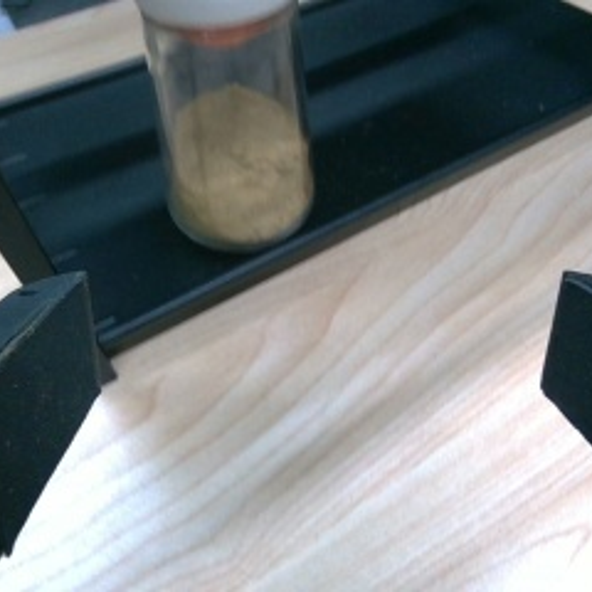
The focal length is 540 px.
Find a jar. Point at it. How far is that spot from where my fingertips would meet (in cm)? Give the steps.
Where the fingertips would meet: pixel (324, 332), depth ≈ 11.4 cm
Jar: pixel (238, 136), depth ≈ 18.5 cm
Ahead = object depth − fingertip depth = 18.5 − 11.4 = 7.1 cm
Right of the fingertips ≈ -2.4 cm
Down from the fingertips ≈ -6.3 cm
Distance = √(ahead² + right² + down²) = √(7.1² + (-2.4)² + (-6.3)²) = 9.8 cm
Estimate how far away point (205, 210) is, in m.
0.206
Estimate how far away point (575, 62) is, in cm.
30.9
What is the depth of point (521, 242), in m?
0.235
